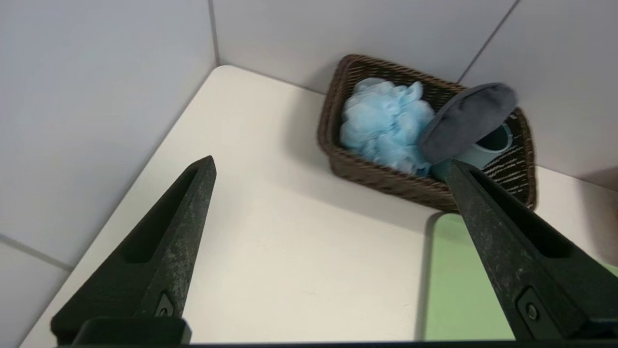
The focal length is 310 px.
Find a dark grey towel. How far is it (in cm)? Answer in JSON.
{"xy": [477, 110], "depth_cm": 36.3}
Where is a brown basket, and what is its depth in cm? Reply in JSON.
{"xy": [509, 169], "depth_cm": 44.5}
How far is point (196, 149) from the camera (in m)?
0.477
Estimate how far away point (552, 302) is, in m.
0.070
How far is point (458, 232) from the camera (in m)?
0.465
